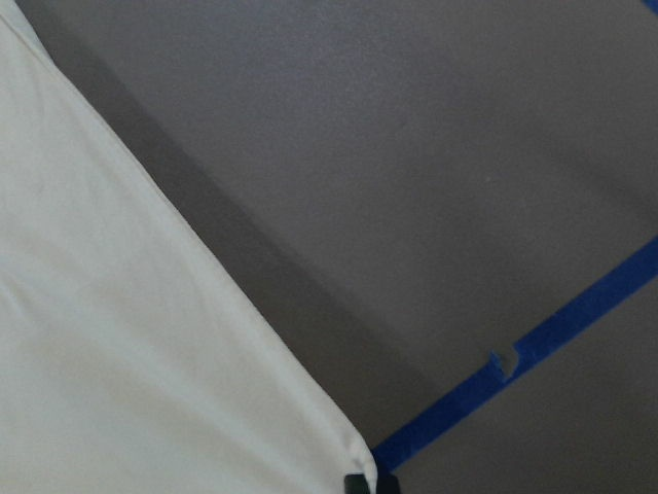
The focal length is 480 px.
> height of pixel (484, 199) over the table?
0 centimetres
